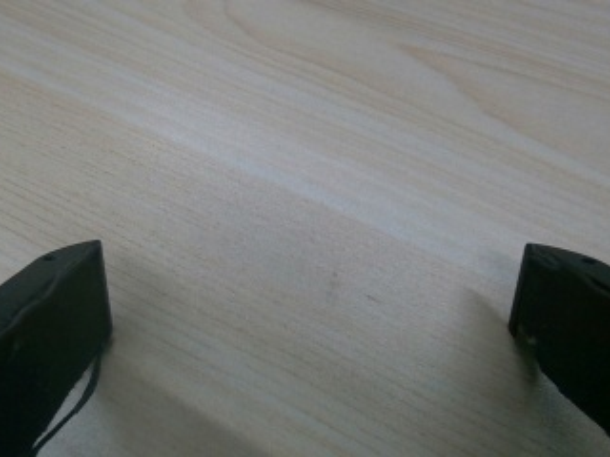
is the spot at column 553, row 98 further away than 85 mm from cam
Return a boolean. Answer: True
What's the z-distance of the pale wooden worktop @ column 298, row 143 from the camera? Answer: 138 mm
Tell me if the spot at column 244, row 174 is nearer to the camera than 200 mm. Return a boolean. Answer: True
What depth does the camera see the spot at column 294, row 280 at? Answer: 117 mm
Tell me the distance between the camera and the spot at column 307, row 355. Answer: 108 mm
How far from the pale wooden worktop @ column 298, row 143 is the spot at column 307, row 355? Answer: 68 mm
